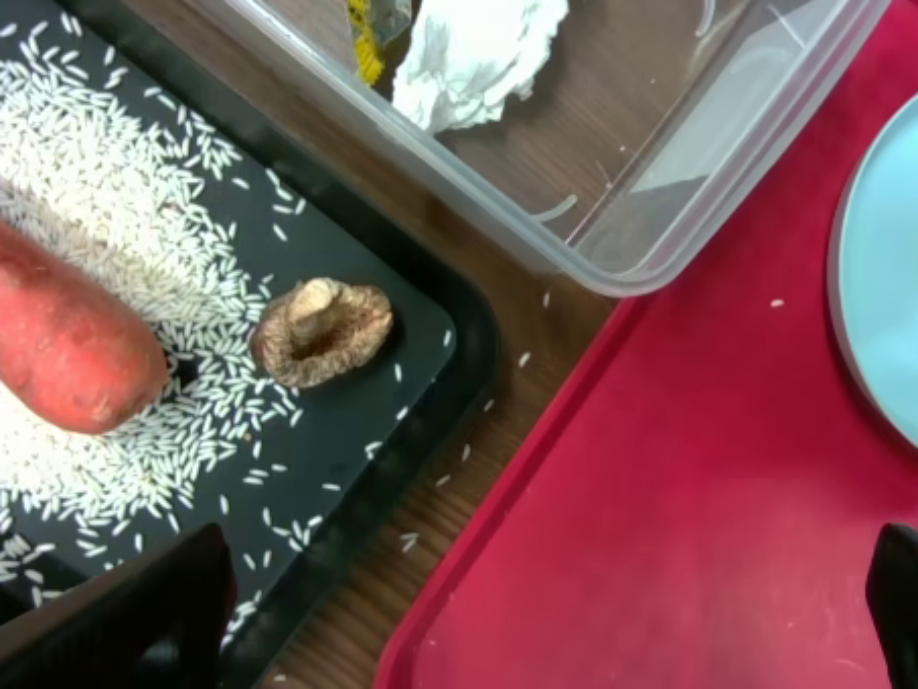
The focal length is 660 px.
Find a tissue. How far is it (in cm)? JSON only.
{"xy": [485, 31], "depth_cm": 22.6}
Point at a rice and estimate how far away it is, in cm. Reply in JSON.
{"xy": [130, 183], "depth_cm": 22.3}
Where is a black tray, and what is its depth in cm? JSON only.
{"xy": [424, 396], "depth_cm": 25.0}
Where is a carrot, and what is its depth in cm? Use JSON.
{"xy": [29, 325], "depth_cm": 18.5}
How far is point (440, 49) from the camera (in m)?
0.221
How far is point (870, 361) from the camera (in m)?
0.297
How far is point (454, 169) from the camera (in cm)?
16.1
